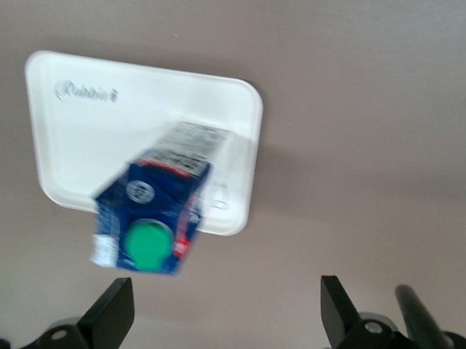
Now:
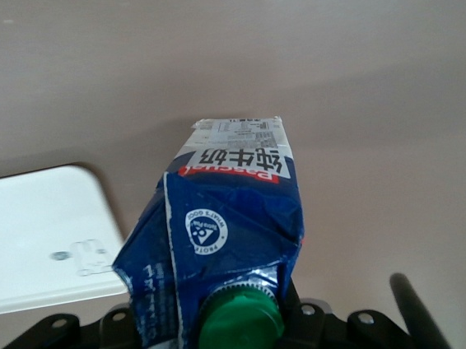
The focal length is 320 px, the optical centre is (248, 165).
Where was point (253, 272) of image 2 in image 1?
moved
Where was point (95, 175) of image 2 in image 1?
[259, 100]
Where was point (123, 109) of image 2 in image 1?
[328, 42]
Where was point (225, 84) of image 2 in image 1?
[447, 53]
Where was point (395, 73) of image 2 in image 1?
out of view
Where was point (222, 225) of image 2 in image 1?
moved
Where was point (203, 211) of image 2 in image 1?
moved
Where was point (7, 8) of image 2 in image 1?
out of view
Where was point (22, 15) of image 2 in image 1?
out of view
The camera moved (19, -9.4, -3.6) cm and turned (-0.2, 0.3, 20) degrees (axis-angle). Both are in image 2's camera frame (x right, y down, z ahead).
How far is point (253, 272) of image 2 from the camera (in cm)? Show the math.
Match in image 1: it moved, so can't triangulate
Depth: about 11.2 cm
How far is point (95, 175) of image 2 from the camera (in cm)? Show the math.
Match in image 1: (259, 100)
Lens distortion: small
Without the rotation = (259, 100) rotated by (0.2, -0.3, -20) degrees = (234, 99)
Shift in x = 234 - 95 = 139 px
Pixels from centre = 234 - 248 = -14 px
Depth = (focal length * move right - pixels from centre * move ahead) / shift = (320 * 19 - (-14) * (-3.6)) / 139 = (6080 - 50.4) / 139 = 6029.6 / 139 = 43.4 cm
